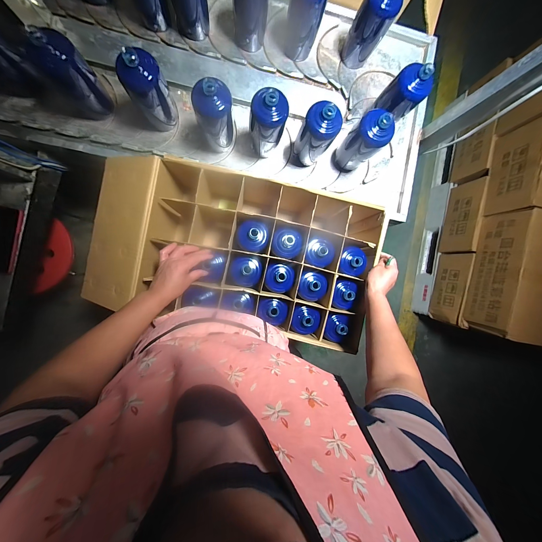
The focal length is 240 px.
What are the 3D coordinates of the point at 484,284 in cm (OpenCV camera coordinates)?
(96.8, 6.1, 106.8)

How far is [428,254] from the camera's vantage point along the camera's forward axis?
4.663 feet

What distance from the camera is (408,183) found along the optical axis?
687mm

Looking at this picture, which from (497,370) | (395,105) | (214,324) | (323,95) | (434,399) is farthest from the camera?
(434,399)

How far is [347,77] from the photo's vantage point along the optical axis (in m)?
0.660

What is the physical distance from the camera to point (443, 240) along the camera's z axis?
4.253ft

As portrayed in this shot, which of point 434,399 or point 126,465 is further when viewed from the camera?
point 434,399

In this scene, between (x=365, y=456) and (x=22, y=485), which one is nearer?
(x=22, y=485)

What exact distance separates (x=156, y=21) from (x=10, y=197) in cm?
57.0

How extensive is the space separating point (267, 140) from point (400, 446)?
607 mm

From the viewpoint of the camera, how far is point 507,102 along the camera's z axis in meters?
0.502

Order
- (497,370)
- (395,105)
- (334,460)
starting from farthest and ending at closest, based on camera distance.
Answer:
1. (497,370)
2. (395,105)
3. (334,460)

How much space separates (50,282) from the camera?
84.1cm

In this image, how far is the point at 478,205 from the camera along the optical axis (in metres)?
1.141

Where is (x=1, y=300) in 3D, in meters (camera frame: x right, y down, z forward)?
(-0.676, 0.073, 0.591)

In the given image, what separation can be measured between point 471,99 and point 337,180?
1.083 feet

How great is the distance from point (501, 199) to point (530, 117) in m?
0.324

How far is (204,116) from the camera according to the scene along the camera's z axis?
0.500 meters

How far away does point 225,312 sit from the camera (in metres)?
0.482

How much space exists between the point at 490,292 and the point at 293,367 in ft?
3.932

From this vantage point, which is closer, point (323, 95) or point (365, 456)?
point (365, 456)

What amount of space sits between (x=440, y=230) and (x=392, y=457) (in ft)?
4.812

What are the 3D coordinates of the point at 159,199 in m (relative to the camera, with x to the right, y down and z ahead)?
(-0.259, -0.165, 0.544)
